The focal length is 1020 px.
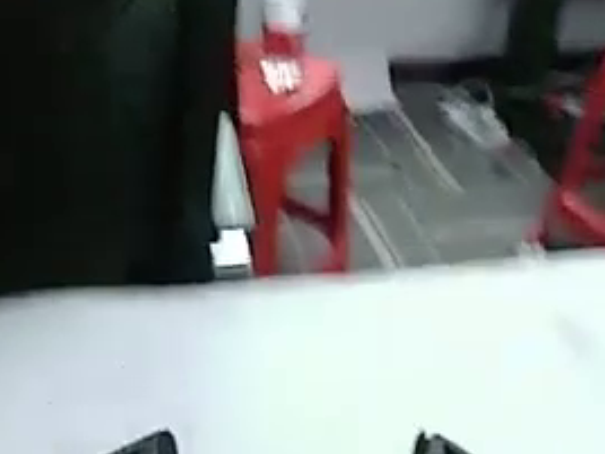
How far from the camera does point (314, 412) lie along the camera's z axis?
1.414 ft

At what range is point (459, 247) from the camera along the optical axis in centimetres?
183.0

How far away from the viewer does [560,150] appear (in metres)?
2.085

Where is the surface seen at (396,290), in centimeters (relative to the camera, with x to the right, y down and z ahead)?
(4.6, 3.1, 50.3)

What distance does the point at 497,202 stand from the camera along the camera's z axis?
1953mm

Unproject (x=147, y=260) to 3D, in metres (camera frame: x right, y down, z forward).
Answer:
(-0.100, 0.022, 0.654)

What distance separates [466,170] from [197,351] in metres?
1.630

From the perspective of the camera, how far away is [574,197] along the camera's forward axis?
187.8 cm

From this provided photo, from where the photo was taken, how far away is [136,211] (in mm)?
631

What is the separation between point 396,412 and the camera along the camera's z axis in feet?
1.429

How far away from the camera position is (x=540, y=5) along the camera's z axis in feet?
7.383

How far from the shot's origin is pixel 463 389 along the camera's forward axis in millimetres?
452

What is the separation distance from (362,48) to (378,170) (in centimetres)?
41.1

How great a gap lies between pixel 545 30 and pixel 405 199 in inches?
23.37

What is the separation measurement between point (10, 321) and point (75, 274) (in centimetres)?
18.5

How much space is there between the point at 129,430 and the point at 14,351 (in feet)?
0.232

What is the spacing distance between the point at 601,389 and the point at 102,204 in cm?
31.7

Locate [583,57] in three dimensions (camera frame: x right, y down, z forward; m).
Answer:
(0.623, -0.374, 2.331)
